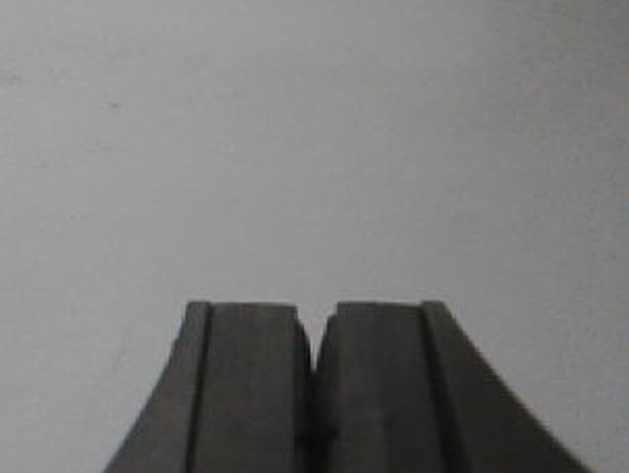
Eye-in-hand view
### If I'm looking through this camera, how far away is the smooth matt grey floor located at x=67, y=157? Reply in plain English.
The depth of the smooth matt grey floor located at x=67, y=157 is 6.4 feet.

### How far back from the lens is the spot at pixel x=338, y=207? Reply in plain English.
The spot at pixel x=338, y=207 has a depth from the camera of 6.1 feet.

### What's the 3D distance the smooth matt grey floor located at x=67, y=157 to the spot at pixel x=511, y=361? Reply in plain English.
Taking depth into account, the smooth matt grey floor located at x=67, y=157 and the spot at pixel x=511, y=361 are 3.1 feet apart.

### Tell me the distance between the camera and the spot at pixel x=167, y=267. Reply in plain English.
The distance between the lens and the spot at pixel x=167, y=267 is 5.5 feet.

